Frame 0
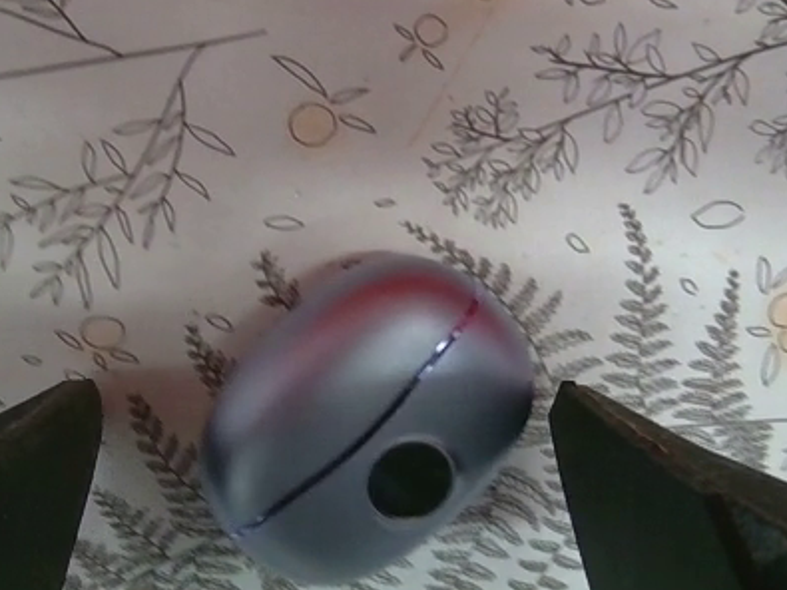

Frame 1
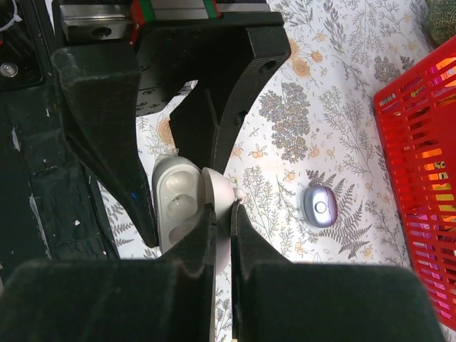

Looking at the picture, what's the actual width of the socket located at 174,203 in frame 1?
0.6 in

